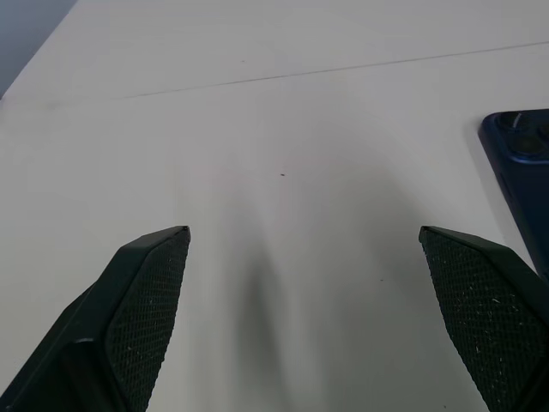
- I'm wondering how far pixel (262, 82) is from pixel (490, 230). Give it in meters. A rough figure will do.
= 0.18
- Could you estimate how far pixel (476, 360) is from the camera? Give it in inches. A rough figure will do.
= 3
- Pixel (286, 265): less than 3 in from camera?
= no
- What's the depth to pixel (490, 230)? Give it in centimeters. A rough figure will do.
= 16
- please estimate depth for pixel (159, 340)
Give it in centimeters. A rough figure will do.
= 8
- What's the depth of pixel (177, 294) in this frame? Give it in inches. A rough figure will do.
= 4
